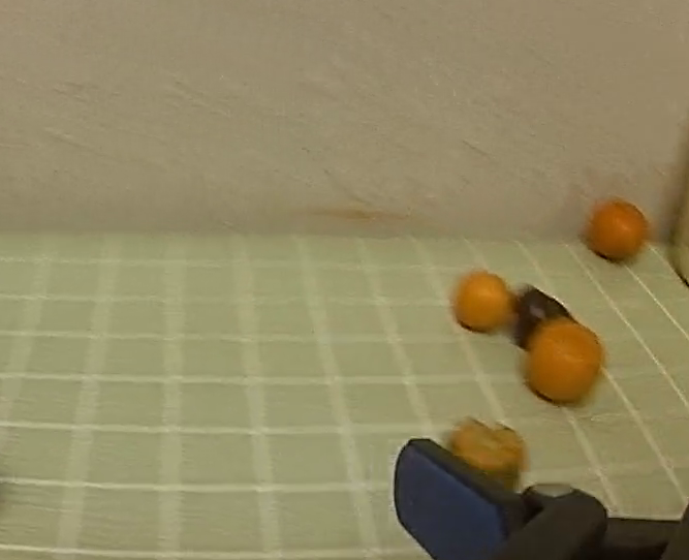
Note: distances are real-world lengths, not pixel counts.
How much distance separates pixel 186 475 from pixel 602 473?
185 mm

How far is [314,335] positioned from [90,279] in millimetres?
130

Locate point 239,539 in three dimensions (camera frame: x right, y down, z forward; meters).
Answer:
(-0.036, 0.096, 0.272)

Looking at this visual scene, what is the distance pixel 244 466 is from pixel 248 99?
24.1 centimetres

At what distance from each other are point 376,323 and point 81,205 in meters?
0.21

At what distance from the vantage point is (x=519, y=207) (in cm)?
53.2

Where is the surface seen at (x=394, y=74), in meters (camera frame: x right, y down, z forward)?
(0.034, -0.127, 0.470)

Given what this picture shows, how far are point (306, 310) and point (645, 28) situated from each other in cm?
30.8

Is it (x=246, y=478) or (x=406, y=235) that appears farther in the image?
(x=406, y=235)

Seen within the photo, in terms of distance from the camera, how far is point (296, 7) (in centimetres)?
43.7

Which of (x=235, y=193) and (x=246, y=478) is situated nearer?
(x=246, y=478)

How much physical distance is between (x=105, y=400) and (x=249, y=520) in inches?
3.64

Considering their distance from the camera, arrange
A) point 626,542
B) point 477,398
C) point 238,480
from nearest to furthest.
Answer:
point 626,542 < point 238,480 < point 477,398

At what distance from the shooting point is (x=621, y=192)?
1.783 ft

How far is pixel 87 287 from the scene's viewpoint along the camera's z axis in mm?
403

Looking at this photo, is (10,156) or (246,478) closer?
(246,478)

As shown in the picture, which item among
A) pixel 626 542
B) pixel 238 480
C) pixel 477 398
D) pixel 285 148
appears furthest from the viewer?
pixel 285 148

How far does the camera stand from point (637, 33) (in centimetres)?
48.6

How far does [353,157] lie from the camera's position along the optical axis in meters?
0.49

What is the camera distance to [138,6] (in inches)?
16.43

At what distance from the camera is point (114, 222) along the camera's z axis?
480mm

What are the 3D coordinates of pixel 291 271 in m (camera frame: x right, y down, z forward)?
(-0.030, -0.005, 0.446)

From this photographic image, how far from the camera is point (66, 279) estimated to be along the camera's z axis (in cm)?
40.9
